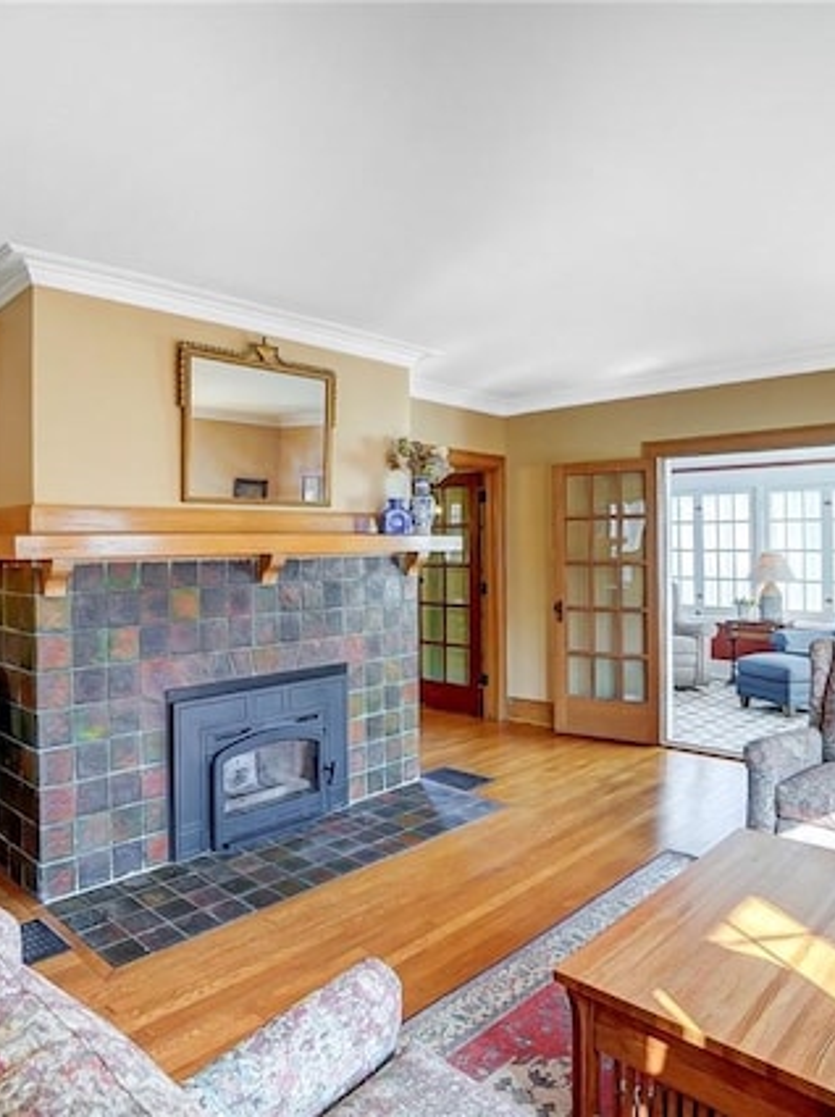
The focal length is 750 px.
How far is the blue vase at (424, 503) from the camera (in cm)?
419.1
